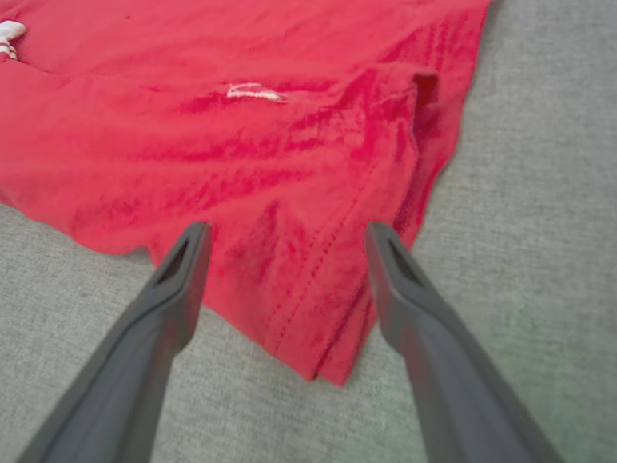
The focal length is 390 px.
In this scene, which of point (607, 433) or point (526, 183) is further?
point (526, 183)

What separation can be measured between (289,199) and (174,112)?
0.078 meters

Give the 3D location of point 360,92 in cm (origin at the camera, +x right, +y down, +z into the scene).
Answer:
(1.9, -5.2, 14.6)

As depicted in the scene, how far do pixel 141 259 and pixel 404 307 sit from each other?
11.3cm

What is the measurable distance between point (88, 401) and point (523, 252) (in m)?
0.118

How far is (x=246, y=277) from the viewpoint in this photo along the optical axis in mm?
132

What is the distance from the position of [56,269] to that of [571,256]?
19.0 cm

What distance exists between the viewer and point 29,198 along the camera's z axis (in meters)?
0.173

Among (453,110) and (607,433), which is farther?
(453,110)

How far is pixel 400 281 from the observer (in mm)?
87

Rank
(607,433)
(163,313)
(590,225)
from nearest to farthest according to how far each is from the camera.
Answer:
(163,313) < (607,433) < (590,225)

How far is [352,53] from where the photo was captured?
169mm

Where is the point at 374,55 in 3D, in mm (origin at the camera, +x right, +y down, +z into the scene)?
(28, -74, 163)

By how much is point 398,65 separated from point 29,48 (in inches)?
10.67

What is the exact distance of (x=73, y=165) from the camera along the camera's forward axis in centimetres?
16.9

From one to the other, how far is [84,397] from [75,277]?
4.52 inches

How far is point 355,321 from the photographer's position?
0.397ft

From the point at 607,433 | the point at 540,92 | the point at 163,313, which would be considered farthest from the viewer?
the point at 540,92

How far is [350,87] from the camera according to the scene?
146 millimetres

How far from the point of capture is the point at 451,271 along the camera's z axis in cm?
12.3

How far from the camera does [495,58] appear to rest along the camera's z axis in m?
0.157

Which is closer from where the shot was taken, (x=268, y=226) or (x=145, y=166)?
(x=268, y=226)

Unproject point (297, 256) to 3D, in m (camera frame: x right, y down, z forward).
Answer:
(-0.004, 0.008, 0.128)
